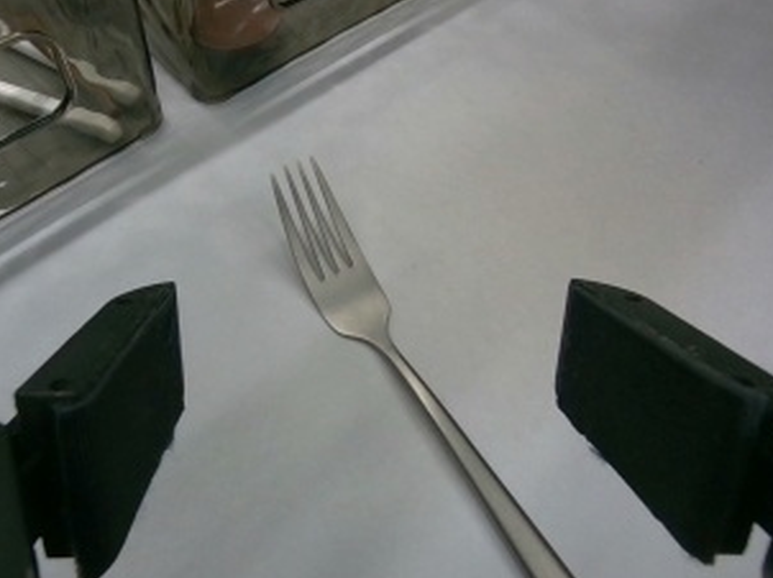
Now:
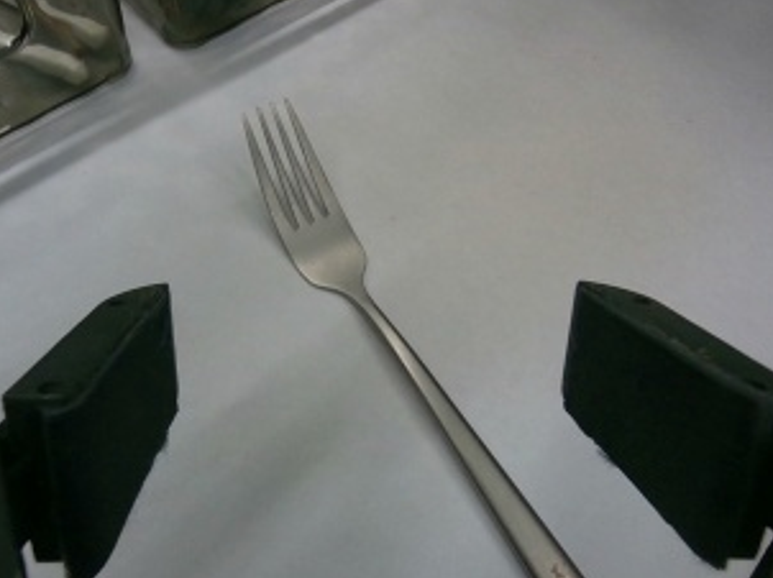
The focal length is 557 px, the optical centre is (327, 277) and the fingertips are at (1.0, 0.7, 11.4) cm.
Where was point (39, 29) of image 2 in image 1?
[80, 94]
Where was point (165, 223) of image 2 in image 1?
[196, 275]
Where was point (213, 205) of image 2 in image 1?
[241, 256]
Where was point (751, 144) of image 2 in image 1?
[759, 179]
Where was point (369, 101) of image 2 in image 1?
[389, 151]
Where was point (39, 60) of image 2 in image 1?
[80, 122]
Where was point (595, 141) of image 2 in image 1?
[608, 184]
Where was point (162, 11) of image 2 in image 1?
[191, 69]
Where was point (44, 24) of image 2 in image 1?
[84, 89]
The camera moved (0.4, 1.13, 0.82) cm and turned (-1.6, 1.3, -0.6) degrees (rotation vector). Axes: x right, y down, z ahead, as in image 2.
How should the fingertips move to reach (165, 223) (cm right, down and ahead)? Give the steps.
In image 1: (196, 275)
Lens distortion: small
Corrected for the turn = (196, 275) rotated by (1.6, -1.3, 0.6) degrees = (183, 258)
Disparity in y = 258 − 223 = 35 px
Pixels from centre = 258 − 277 = -19 px
Depth = (focal length × move down − pixels from centre × move ahead) ÷ disparity = (557 × 1.13 − (-19) × 0.82) ÷ 35 = (629.41 − (-15.58)) ÷ 35 = 644.99 ÷ 35 = 18.4 cm
Right of the camera = (x − centre x) × depth ÷ focal length = (165 − 327) × 18.4 ÷ 557 = -5.4 cm
Down from the camera = (y − centre y) × depth ÷ focal length = (223 − 277) × 18.4 ÷ 557 = -1.8 cm
Offset = (right, down, depth) − fingertips = (-5.4, -1.8, 18.4) − (1.0, 0.7, 11.4) = (-6.4, -2.5, 7.0) cm
If I closed now, would that point be between the fingertips? no
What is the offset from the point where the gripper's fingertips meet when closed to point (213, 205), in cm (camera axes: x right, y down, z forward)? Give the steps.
In image 1: (241, 256)
Lens distortion: small
Corrected for the turn = (241, 256) rotated by (1.6, -1.3, 0.6) degrees = (228, 239)
Disparity in y = 239 − 205 = 34 px
Pixels from centre = 239 − 277 = -38 px
Depth = (focal length × move down − pixels from centre × move ahead) ÷ disparity = (557 × 1.13 − (-38) × 0.82) ÷ 34 = (629.41 − (-31.16)) ÷ 34 = 660.57 ÷ 34 = 19.4 cm
Right of the camera = (x − centre x) × depth ÷ focal length = (213 − 327) × 19.4 ÷ 557 = -4.0 cm
Down from the camera = (y − centre y) × depth ÷ focal length = (205 − 277) × 19.4 ÷ 557 = -2.5 cm
Offset = (right, down, depth) − fingertips = (-4.0, -2.5, 19.4) − (1.0, 0.7, 11.4) = (-5.0, -3.2, 8.0) cm
If I closed now, would that point be between the fingertips? no
